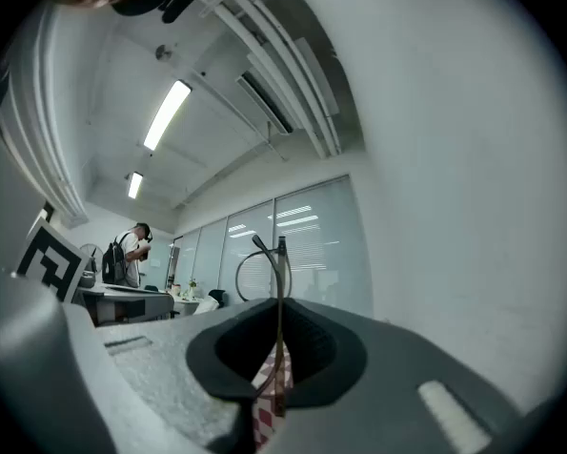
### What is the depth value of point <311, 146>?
Approximately 2.041m

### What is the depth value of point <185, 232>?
Approximately 3.628m

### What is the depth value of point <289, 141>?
Approximately 2.376m

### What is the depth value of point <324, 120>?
Approximately 1.329m

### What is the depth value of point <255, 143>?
Approximately 2.265m

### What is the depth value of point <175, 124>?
Approximately 1.724m

